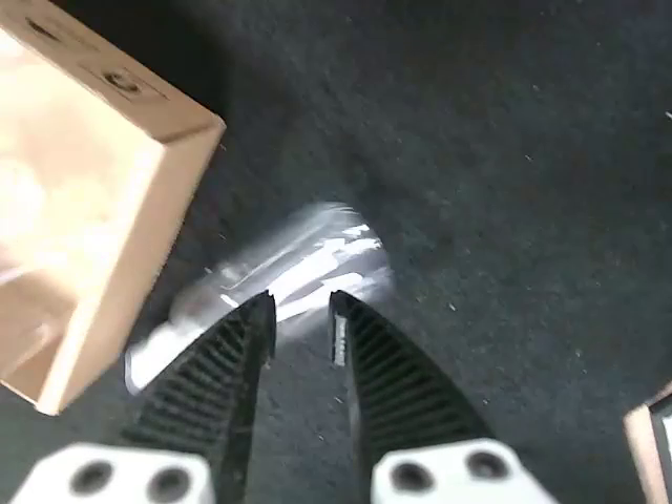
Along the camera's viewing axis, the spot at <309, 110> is 19.1 centimeters out.
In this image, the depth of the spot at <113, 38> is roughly 20.1 centimeters.
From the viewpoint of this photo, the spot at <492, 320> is 20.5 centimeters away.
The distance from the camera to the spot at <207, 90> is 19.9 centimeters.
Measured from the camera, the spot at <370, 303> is 21.9 centimeters away.
